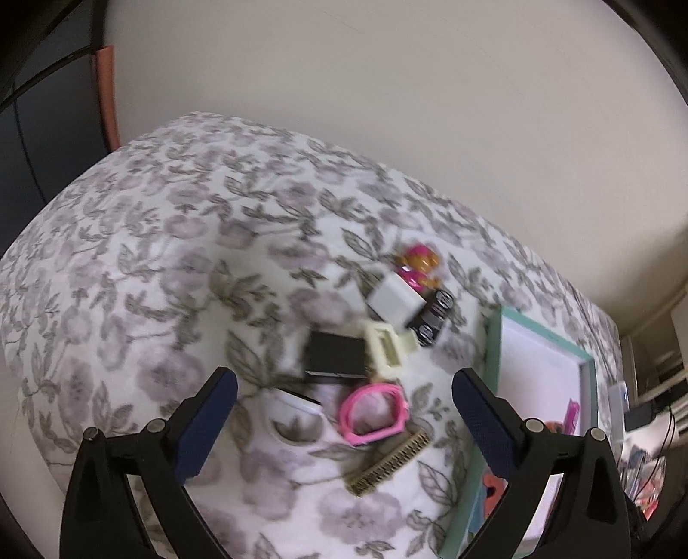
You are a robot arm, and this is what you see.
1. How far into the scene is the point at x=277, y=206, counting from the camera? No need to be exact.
341 mm.
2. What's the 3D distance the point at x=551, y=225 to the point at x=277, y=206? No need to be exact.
Looks like 490 mm.
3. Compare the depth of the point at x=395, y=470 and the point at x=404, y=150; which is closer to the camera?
Going with the point at x=395, y=470.
